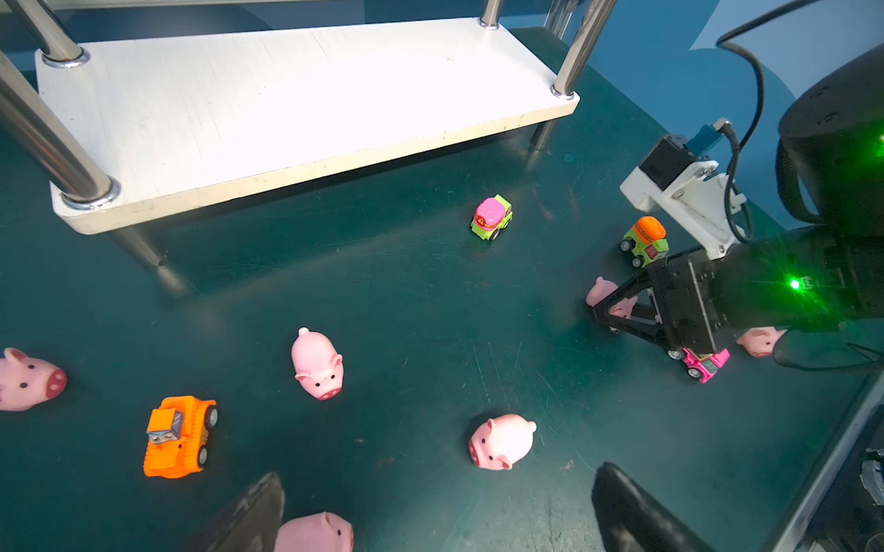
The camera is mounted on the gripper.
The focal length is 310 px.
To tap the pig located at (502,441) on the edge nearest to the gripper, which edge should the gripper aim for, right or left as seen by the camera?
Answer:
Left.
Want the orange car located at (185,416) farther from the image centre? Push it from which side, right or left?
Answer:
Right.
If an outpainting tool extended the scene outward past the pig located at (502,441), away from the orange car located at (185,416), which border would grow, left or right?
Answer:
Right.
